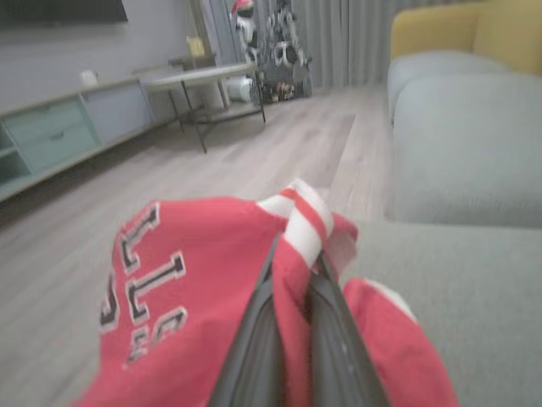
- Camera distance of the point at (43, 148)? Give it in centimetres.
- I'd estimate 156.2 cm.
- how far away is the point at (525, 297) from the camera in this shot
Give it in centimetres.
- Looks like 20.3 cm.
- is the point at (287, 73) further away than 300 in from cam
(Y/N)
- N
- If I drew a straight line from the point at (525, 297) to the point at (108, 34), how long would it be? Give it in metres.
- Around 2.876 m, point to point.
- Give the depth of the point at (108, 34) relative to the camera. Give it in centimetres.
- 224.5 cm.
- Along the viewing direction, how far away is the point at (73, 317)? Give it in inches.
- 32.1 in, roughly.
